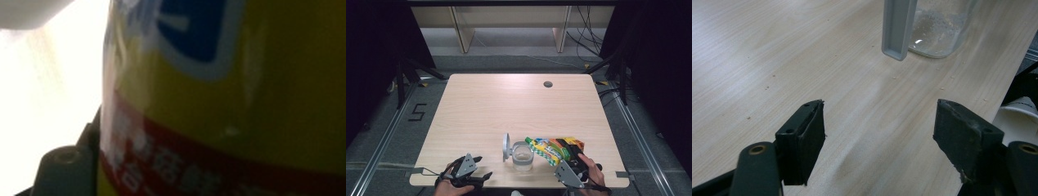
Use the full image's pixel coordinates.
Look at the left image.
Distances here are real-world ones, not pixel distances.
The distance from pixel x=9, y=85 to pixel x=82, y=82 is 73mm.
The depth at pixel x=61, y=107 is 250mm.
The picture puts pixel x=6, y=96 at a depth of 212mm.
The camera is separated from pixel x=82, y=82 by 282mm.
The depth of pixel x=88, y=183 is 71mm.
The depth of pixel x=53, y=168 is 76mm.
